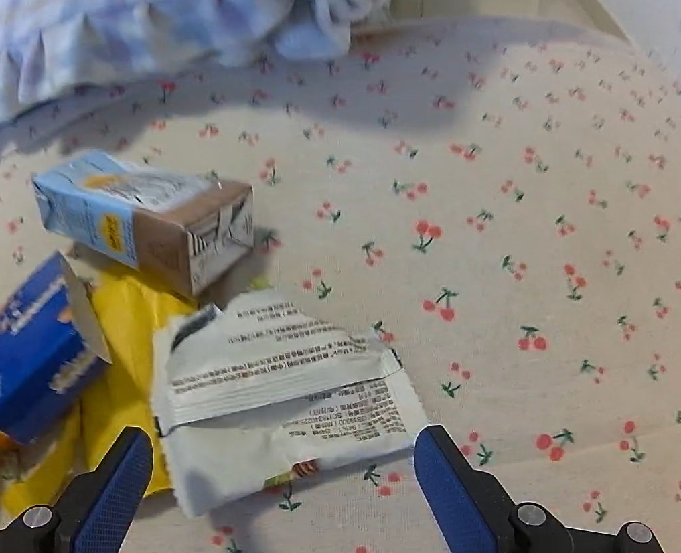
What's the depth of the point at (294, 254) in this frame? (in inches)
about 7.7 in
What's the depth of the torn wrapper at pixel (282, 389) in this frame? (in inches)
about 5.7 in
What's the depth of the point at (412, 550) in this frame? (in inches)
about 5.1 in
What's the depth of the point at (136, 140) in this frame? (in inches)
about 10.0 in
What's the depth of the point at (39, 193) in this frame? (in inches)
about 7.0 in
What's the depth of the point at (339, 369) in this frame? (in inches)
about 6.1 in
